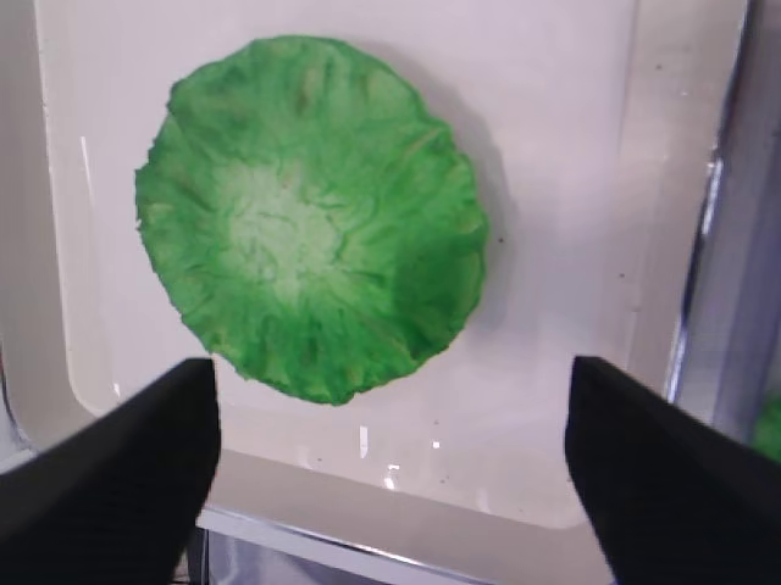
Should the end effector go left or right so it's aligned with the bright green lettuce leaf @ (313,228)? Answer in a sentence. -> From the hand's current position, the bright green lettuce leaf @ (313,228) is to the left.
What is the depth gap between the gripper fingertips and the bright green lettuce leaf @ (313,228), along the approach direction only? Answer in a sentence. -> The forward offset of the bright green lettuce leaf @ (313,228) from the gripper's fingertips along the gripper's axis is 83 mm.
